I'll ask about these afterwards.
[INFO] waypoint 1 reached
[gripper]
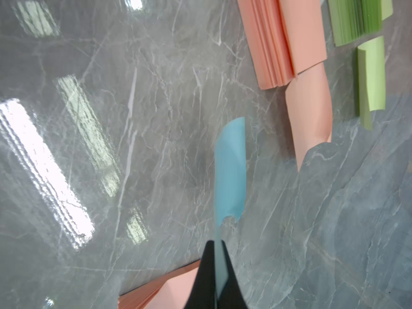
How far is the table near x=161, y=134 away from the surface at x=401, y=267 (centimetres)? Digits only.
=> 52.8
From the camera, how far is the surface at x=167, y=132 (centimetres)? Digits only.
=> 14.0
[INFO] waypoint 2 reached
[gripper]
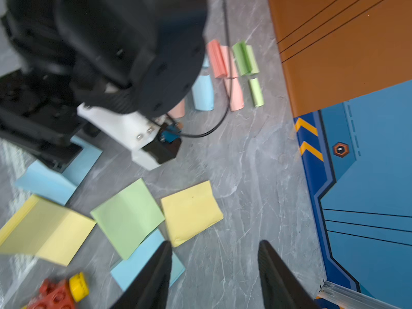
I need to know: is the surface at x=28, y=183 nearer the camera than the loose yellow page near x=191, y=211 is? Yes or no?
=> Yes.
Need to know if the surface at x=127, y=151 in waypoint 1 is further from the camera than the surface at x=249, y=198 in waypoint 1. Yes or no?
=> No.
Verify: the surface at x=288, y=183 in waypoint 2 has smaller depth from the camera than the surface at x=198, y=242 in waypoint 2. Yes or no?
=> No.
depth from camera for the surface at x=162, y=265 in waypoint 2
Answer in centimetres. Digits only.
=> 7.8
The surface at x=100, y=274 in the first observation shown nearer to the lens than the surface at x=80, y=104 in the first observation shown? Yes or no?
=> No.
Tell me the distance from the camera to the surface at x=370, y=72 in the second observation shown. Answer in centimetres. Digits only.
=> 44.2
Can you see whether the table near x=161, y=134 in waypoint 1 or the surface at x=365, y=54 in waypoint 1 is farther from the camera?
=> surface at x=365, y=54 in waypoint 1
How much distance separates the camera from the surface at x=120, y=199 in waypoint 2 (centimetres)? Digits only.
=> 26.7
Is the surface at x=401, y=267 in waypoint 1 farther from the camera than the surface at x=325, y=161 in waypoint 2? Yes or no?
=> No.
